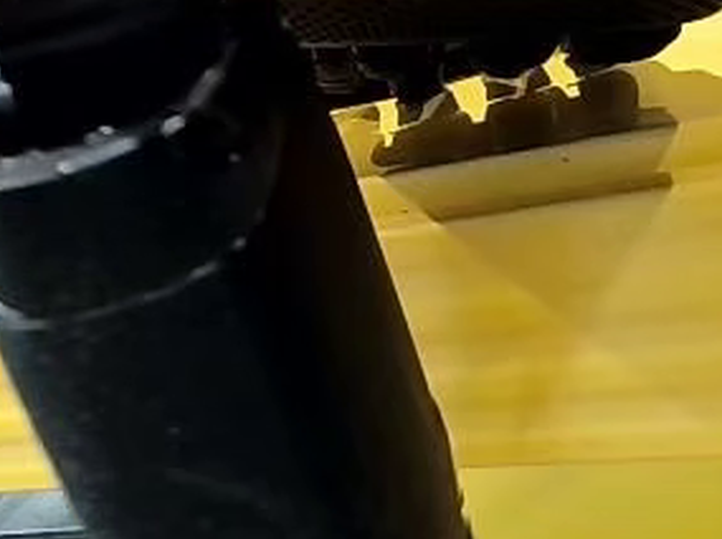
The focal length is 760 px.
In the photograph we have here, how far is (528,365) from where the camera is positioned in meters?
0.112

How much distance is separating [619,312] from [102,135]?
7.8 centimetres

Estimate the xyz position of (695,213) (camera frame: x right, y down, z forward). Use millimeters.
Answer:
(46, -8, 101)

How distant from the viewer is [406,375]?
0.074 metres

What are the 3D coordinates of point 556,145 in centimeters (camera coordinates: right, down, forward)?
(2.8, -1.8, 10.7)

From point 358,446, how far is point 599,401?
5.9 cm

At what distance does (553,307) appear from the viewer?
10.9 cm

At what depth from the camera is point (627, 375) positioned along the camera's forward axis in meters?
0.111

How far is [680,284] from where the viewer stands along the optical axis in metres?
0.106

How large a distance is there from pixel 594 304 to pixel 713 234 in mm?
19

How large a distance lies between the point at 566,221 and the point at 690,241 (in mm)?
17

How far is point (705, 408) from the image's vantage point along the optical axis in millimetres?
111

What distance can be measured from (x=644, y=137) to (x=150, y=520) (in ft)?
0.253

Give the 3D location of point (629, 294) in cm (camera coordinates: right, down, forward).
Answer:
(3.9, 0.4, 10.7)

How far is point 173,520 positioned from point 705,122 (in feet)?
0.266

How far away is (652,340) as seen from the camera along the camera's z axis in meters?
0.109

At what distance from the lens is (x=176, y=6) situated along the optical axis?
5.4cm

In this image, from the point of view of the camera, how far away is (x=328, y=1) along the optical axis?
0.065 meters
